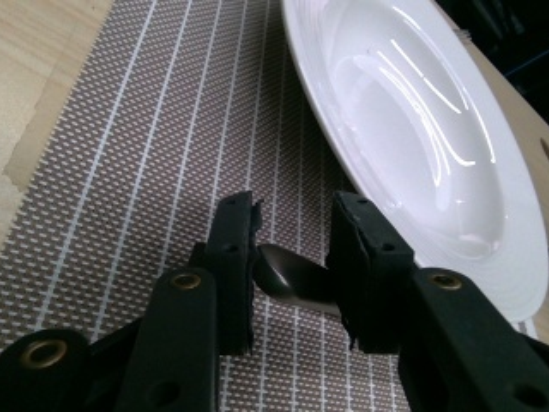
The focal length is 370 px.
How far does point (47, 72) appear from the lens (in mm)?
103

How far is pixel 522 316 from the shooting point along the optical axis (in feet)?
0.527

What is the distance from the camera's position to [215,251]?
0.245 ft

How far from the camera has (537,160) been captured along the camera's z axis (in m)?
0.440

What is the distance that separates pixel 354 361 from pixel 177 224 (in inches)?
3.27

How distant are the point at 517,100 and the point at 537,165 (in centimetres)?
11.1

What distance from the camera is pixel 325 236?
0.502ft

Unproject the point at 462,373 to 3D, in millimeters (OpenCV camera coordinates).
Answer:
(27, 24, 53)

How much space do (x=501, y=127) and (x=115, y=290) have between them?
0.872 ft

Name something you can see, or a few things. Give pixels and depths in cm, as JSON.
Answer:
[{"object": "plate", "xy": [414, 129], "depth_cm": 23.3}, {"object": "placemat", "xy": [156, 129], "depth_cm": 12.0}, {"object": "rounded handle", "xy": [297, 278], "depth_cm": 8.8}]

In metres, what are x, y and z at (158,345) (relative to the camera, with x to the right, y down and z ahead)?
(-0.017, 0.021, 0.055)

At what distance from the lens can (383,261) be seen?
0.075 metres

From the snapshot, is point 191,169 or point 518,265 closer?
point 191,169

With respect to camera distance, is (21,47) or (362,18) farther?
(362,18)

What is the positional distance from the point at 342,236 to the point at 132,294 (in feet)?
0.184

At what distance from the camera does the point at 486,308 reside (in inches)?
2.50

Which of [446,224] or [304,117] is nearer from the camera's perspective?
[304,117]

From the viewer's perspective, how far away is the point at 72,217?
0.094 metres
